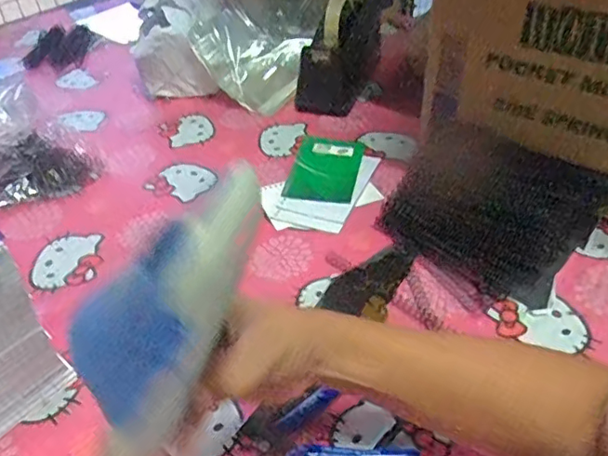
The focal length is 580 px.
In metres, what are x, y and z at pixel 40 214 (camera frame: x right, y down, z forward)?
(-0.308, -0.016, 0.665)

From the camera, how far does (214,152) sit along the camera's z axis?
0.754 meters

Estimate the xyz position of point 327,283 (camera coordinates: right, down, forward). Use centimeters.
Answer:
(2.2, 5.2, 54.8)

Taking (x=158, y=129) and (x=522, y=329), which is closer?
(x=522, y=329)

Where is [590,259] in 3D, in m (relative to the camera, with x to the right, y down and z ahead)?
(0.274, 0.030, 0.559)

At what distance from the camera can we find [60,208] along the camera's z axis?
2.219ft

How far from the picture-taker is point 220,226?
0.736 feet

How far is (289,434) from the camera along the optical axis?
0.432 metres

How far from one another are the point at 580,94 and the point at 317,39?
1.306 feet

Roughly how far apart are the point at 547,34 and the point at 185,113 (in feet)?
1.584

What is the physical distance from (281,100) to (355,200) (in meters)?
0.259

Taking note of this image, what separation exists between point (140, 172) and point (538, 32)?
0.482m

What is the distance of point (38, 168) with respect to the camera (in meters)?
0.666

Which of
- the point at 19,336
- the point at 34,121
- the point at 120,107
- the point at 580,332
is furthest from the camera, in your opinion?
the point at 120,107

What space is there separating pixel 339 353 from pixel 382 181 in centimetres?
36.0

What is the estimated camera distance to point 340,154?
72.0 centimetres

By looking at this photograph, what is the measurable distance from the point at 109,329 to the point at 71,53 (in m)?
0.896

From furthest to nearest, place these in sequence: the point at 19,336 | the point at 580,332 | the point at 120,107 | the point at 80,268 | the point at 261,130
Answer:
the point at 120,107 → the point at 261,130 → the point at 80,268 → the point at 580,332 → the point at 19,336

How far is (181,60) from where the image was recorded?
0.821m

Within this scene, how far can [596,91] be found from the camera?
542mm

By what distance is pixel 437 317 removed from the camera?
0.513 meters

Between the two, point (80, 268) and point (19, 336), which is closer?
point (19, 336)

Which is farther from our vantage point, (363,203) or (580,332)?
(363,203)
